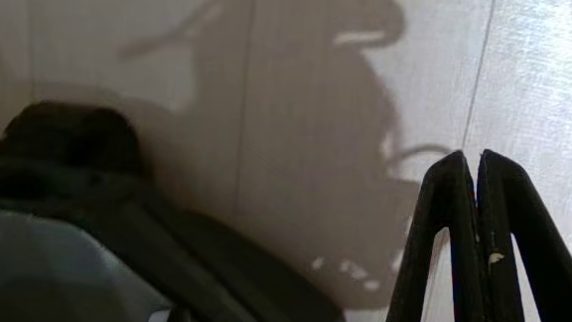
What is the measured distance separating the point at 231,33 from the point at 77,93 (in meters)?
0.17

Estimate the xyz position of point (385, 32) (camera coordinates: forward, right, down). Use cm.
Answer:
(56.4, 8.8, -11.3)

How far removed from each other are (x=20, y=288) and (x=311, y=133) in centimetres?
28.6

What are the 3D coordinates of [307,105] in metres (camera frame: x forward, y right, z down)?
(0.607, 0.022, -0.051)

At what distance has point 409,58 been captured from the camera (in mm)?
565

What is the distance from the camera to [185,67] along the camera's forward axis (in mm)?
629

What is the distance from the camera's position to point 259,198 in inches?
25.66

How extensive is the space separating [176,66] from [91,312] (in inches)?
11.12

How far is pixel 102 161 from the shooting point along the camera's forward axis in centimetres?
58.7

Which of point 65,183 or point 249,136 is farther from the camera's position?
point 249,136

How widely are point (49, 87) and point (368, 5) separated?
1.055ft

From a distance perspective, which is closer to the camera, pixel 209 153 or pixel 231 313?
pixel 231 313

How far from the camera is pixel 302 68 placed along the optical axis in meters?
0.60

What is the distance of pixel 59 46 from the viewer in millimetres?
658

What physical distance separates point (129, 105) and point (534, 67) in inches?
15.05

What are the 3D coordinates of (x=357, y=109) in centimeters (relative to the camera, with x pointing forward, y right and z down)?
(59.4, 6.7, -4.7)

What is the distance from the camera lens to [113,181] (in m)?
0.44

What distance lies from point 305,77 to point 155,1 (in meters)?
0.15

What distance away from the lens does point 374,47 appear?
0.57 metres

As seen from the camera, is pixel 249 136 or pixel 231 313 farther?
pixel 249 136

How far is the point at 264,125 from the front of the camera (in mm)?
625
